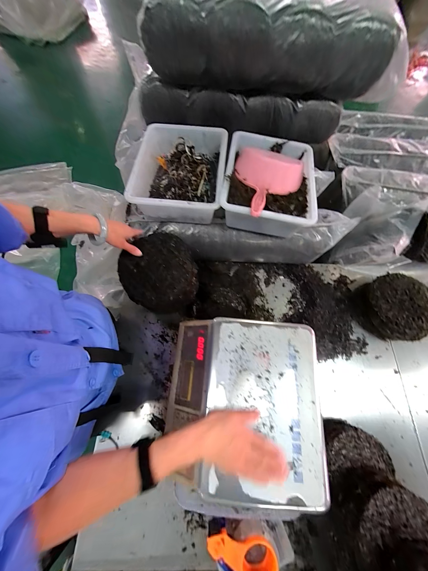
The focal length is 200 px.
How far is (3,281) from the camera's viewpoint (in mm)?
225

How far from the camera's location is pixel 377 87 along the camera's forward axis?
28.33 inches

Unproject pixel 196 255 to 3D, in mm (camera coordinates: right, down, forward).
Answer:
(-63, -110, 747)

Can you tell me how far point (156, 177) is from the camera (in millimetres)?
731

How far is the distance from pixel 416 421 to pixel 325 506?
55.7cm

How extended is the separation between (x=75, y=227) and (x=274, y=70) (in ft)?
2.67

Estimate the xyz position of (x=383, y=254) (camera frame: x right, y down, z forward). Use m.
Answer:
(0.606, -0.109, 0.719)

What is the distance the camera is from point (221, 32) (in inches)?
24.04

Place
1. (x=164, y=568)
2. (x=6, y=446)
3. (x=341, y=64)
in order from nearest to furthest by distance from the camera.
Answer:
(x=6, y=446) → (x=164, y=568) → (x=341, y=64)

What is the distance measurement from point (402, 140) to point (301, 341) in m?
1.34

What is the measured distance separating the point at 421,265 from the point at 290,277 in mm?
528

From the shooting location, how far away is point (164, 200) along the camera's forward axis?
56.5cm

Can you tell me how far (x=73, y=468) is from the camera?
299mm

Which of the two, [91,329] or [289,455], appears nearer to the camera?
[289,455]

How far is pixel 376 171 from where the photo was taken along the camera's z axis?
902 mm

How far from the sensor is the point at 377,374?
695 mm

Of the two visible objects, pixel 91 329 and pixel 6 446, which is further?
pixel 91 329

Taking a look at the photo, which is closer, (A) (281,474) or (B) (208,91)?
(A) (281,474)

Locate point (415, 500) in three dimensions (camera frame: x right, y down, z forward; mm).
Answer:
(448, 477, 447)

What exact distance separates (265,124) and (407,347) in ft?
3.48

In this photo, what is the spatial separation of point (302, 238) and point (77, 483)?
2.622 feet

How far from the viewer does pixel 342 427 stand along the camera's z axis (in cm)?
57.8

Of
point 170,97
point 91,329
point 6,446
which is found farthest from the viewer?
point 170,97
